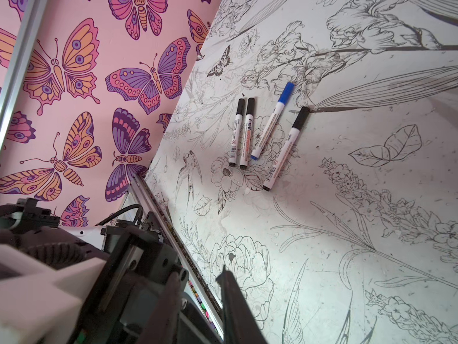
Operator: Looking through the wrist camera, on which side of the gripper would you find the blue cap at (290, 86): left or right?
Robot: Right
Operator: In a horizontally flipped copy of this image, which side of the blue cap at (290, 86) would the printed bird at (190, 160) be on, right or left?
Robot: Right
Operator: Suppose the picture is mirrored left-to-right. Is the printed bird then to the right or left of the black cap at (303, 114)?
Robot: Right
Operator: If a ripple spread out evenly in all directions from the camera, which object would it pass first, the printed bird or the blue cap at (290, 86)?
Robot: The blue cap
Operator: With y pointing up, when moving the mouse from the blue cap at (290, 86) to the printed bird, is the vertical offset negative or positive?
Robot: Negative
